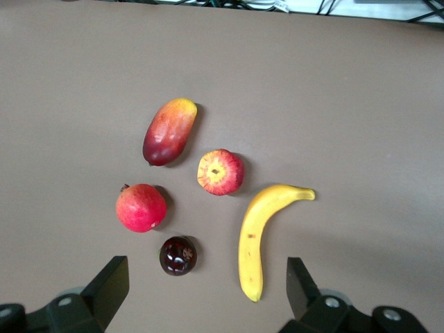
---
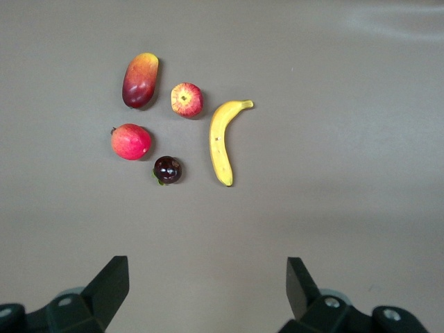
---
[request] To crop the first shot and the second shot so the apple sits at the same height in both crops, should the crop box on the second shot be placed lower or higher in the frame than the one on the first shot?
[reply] higher
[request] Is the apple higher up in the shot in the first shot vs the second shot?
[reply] no
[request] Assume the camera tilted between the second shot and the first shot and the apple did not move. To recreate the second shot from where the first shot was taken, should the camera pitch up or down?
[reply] down
